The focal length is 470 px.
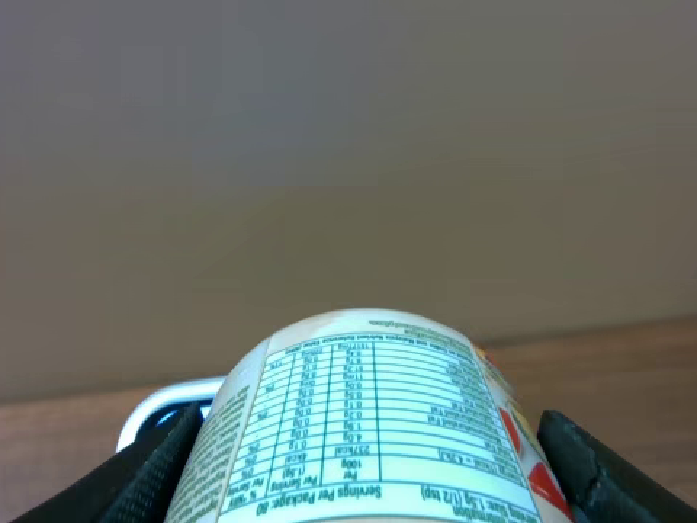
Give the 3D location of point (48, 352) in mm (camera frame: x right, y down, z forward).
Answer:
(-185, 56, 299)

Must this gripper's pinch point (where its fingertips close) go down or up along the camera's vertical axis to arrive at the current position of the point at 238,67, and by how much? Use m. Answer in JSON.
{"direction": "up", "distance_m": 0.125}

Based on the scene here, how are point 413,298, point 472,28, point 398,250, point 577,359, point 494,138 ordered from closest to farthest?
point 472,28
point 494,138
point 398,250
point 413,298
point 577,359

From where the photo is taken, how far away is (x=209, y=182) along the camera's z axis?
25.1 centimetres

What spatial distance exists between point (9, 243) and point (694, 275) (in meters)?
0.450

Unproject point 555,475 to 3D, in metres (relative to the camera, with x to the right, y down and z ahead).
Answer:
(0.036, 0.037, 0.080)

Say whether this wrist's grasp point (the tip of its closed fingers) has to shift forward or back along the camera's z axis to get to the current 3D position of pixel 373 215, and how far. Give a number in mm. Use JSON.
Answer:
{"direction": "forward", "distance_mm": 181}

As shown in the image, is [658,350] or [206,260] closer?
[206,260]

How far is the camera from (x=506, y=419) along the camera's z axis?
7.9 cm

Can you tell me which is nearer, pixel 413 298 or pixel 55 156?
pixel 55 156

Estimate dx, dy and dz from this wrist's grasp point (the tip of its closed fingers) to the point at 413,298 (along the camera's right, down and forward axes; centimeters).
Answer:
(3.9, -1.0, 22.0)

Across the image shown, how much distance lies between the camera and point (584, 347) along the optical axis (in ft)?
1.140

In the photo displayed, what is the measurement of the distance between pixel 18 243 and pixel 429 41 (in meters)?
0.237

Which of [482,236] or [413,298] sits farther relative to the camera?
[413,298]

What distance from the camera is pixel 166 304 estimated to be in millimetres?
291

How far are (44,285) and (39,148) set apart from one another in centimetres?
8.3

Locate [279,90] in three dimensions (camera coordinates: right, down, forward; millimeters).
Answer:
(-33, -83, 230)

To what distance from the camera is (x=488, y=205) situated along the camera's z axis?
282 mm

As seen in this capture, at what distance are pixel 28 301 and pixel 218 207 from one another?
0.411 ft

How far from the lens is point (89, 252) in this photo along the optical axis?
10.45 inches

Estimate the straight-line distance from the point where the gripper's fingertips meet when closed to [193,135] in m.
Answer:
0.191

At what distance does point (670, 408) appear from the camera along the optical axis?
0.300 m

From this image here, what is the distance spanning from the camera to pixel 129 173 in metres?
0.244

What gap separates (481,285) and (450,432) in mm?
260

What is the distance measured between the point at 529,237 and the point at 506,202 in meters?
0.034

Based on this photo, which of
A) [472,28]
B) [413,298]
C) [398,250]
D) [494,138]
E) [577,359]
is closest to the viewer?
[472,28]

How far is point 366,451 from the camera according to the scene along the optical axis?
0.064 meters
